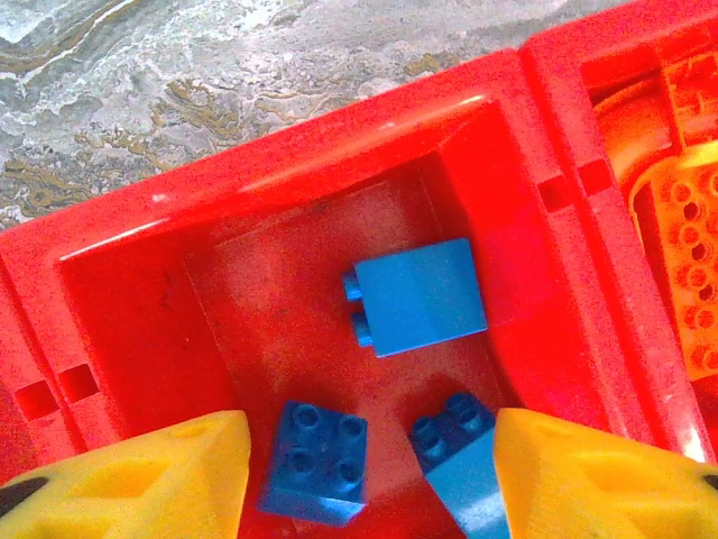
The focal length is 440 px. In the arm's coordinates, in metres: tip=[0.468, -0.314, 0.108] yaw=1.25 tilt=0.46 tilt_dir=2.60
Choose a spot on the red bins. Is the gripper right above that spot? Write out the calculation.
Red bins: at (281, 168)
Where the gripper would land: (349, 360)
Offset right in the picture ≈ -0.019 m
Offset up in the picture ≈ 0.056 m
Picture right, in the arm's axes = (cos(yaw), sin(yaw)) = (cos(1.25), sin(1.25)) = (0.315, 0.949)
Picture up, in the arm's axes = (-sin(yaw), cos(yaw)) = (-0.949, 0.315)
Move = offset right * picture right + offset up * picture up = -0.019 * (0.315, 0.949) + 0.056 * (-0.949, 0.315) = (-0.059, 0.000) m
Target = tip + move = (0.468, -0.314) + (-0.059, 0.000) = (0.409, -0.314) m
Distance to move = sqrt((-0.059)^2 + 0.000^2) = 0.059 m
Lined up (within 0.02 m)? 0.059 >= 0.02, so no
